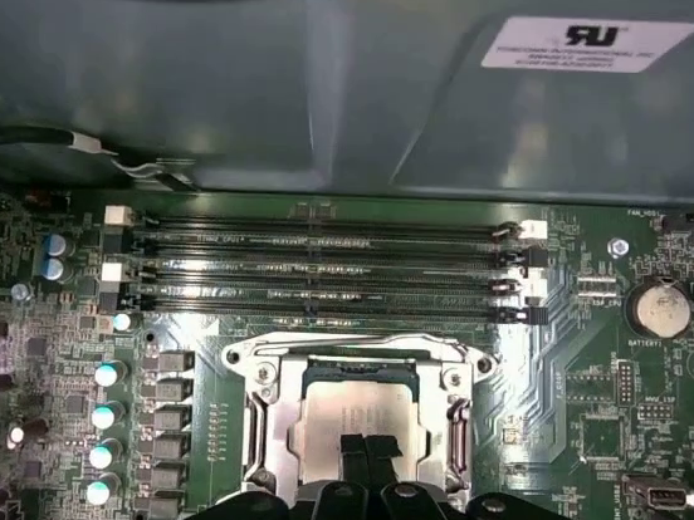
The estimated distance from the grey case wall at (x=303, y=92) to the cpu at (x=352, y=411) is 4.5 inches.
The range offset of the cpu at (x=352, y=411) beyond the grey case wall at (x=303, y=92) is 2.7 inches.
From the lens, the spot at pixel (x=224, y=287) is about 7.3 inches away.
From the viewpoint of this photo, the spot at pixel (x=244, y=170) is 7.1 inches away.
